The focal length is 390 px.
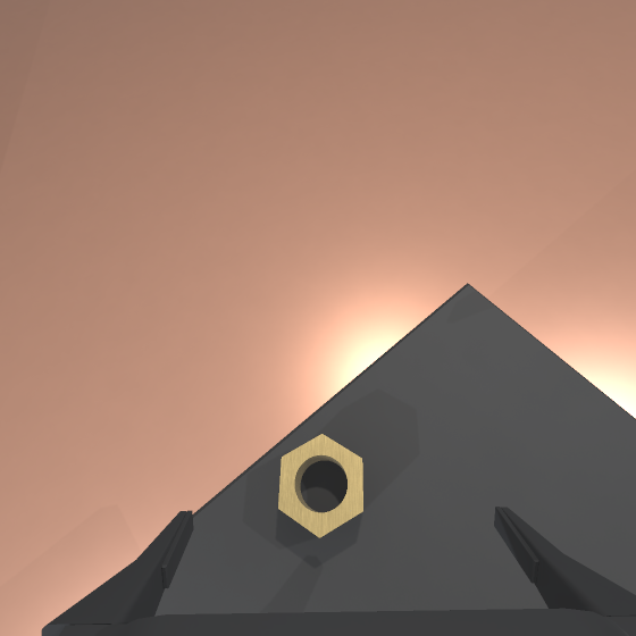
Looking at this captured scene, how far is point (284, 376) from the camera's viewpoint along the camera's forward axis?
0.86 metres

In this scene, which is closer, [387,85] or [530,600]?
[530,600]

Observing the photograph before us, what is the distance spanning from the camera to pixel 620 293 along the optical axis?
0.88m

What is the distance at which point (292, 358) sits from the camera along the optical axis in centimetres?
88.3

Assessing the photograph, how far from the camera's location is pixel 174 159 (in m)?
1.21

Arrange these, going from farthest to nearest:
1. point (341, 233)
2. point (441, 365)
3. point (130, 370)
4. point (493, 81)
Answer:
point (493, 81), point (341, 233), point (130, 370), point (441, 365)

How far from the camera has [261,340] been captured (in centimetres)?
90.9

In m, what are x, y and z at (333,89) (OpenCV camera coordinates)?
(0.050, -0.750, 1.290)

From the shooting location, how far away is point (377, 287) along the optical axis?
37.13 inches

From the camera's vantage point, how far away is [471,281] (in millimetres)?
928

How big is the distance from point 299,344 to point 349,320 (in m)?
0.13

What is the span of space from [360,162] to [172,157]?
0.58 m

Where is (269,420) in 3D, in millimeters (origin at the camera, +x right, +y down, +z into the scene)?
(-101, 215, 825)

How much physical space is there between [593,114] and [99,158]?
149.0 cm

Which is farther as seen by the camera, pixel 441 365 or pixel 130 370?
pixel 130 370

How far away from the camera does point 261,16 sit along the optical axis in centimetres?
152.7

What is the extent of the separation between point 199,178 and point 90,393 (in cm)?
66.3
